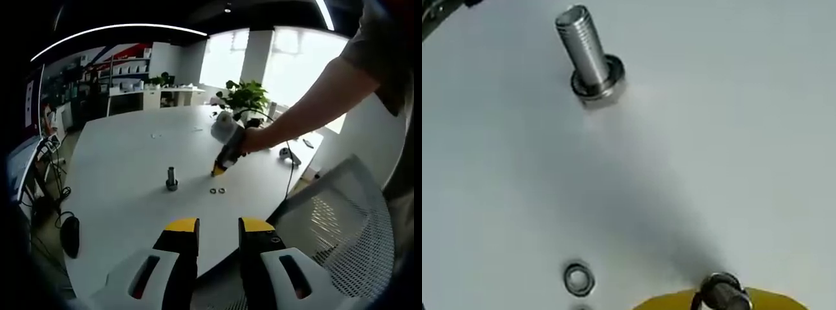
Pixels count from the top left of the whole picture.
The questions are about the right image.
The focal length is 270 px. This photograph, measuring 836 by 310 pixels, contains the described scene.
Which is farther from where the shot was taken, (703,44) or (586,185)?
(703,44)

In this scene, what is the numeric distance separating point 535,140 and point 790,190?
0.541 feet

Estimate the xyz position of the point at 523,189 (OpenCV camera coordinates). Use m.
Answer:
(-0.070, 0.021, 0.167)

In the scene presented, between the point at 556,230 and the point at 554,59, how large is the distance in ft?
0.45

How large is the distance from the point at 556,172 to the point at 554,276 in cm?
6.2

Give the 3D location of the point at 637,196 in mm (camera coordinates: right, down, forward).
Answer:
(4, 23, 148)

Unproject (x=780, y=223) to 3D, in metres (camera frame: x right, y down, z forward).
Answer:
(0.079, 0.037, 0.123)

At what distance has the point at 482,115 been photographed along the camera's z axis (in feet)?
0.68

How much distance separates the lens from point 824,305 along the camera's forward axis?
3.88 inches

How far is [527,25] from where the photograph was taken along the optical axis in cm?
24.6

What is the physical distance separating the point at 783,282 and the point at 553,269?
5.00 inches

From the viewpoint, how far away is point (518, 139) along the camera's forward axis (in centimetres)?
18.4

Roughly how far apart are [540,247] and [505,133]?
0.09 metres

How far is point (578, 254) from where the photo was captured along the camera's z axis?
14.3 centimetres

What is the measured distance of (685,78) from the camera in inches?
6.81

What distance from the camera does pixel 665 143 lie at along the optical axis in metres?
0.16

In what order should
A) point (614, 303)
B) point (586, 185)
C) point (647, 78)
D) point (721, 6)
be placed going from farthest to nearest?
point (721, 6)
point (647, 78)
point (586, 185)
point (614, 303)

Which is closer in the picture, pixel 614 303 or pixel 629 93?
pixel 614 303

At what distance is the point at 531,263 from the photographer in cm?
14.7

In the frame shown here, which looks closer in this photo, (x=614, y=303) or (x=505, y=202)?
(x=614, y=303)

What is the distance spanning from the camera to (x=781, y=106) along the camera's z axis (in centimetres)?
15.0

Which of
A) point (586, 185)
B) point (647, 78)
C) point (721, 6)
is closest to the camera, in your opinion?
point (586, 185)

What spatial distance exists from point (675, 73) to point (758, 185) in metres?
0.09
